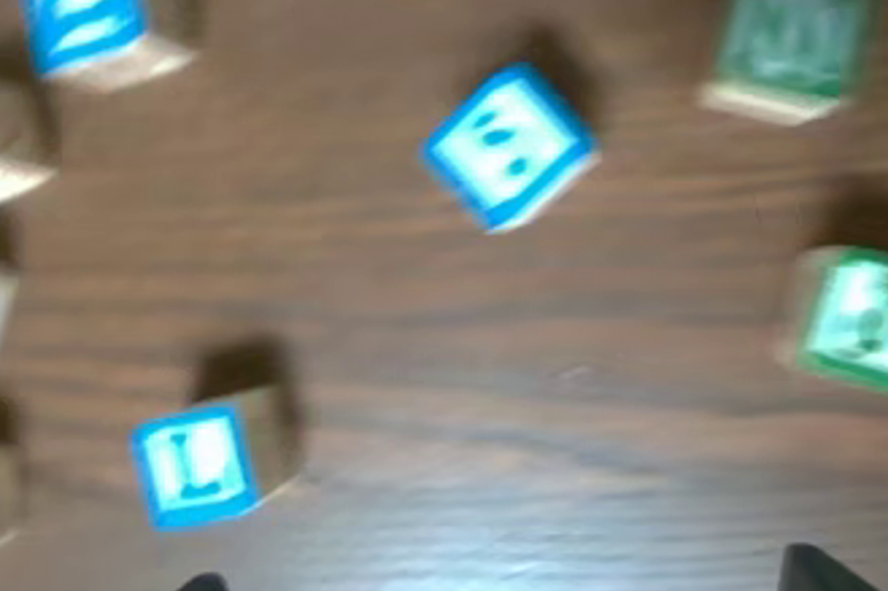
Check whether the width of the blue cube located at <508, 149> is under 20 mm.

no

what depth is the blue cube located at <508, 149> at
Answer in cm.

Roughly 22.0 cm.

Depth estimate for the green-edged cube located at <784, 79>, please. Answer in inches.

It's 8.2 in away.

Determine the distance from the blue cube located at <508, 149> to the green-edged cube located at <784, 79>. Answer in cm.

approx 6.8 cm

